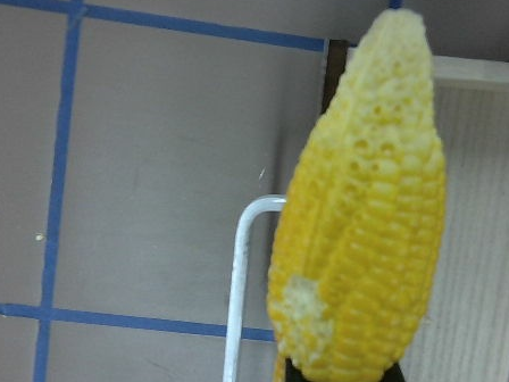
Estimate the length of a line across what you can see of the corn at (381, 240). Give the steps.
Actual size ≈ 4.1 cm
Opposite edges: (281, 219), (438, 252)
Apparent size = √((438 − 281)² + (252 − 219)²) = 160 px
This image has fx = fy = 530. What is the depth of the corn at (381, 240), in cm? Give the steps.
Depth = focal length × actual size / apparent size = 530 × 4.1 / 160 = 13.6 cm
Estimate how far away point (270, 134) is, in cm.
42.0
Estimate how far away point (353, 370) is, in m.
0.13
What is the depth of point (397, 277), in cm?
12.6
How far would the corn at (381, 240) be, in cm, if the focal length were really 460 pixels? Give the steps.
Depth = focal length × actual size / apparent size = 460 × 4.1 / 160 = 11.8 cm
